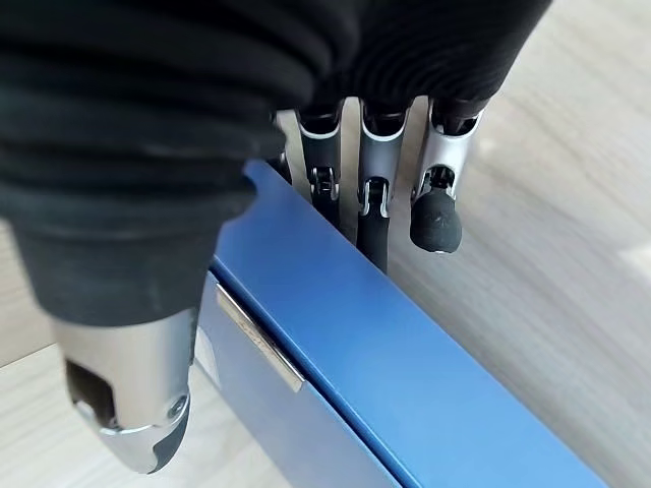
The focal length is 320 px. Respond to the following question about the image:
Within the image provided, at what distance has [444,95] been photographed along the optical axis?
8.7cm

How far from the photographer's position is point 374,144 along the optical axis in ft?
0.412

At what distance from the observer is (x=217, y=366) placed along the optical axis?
0.207 meters

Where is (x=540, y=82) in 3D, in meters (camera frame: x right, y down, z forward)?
(0.093, -0.070, 0.129)

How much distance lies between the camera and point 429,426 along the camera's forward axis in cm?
9.9

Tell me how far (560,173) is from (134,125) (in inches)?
6.33

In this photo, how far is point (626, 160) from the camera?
0.400ft

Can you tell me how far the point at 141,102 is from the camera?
4.2cm

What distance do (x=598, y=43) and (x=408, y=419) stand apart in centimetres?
14.7

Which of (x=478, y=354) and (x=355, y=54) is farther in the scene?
(x=478, y=354)

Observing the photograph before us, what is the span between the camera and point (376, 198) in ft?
0.478

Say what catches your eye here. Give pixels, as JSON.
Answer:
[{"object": "blue folder", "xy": [387, 377]}]

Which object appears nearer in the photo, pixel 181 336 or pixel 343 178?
pixel 181 336

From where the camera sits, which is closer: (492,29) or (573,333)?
(492,29)

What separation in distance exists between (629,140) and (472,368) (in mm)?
103

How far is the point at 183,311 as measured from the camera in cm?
6.9

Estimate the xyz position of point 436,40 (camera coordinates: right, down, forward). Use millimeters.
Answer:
(27, -47, 69)

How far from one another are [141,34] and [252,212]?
8.5cm
